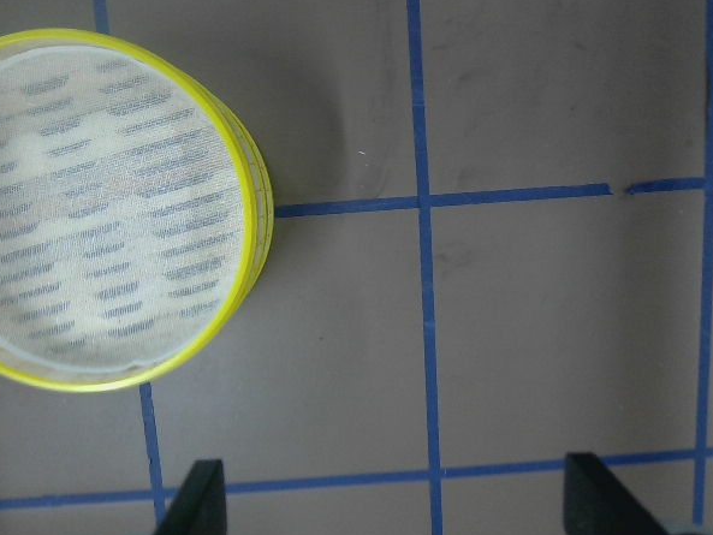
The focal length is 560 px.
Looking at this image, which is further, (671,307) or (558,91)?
(671,307)

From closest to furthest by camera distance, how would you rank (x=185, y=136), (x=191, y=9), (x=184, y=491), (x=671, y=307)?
(x=184, y=491) → (x=185, y=136) → (x=191, y=9) → (x=671, y=307)

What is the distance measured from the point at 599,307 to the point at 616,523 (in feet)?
1.26

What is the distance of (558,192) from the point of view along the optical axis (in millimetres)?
453

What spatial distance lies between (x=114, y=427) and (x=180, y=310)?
176mm

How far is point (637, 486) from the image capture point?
50.1 cm

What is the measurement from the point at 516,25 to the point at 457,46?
0.05m

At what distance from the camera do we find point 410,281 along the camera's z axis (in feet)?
1.52

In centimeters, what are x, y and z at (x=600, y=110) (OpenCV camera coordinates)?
(19.5, -12.6, 44.2)

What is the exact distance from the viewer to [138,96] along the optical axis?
1.130 ft

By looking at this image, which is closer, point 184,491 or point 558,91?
point 184,491

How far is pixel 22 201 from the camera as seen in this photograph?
358 millimetres

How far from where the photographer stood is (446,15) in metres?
0.43

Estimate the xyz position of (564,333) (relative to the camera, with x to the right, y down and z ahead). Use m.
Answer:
(0.177, 0.056, 0.474)

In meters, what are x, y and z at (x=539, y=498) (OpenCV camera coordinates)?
(0.164, 0.207, 0.501)

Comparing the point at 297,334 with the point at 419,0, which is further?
the point at 297,334

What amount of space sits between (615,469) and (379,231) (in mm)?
301

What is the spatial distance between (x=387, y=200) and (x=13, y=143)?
26.4cm

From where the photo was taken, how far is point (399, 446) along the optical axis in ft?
1.60

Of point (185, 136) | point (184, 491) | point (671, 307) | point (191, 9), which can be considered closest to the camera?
point (184, 491)

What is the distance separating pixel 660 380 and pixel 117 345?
17.40 inches

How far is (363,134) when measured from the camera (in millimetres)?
441

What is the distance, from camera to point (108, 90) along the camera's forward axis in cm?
34.3
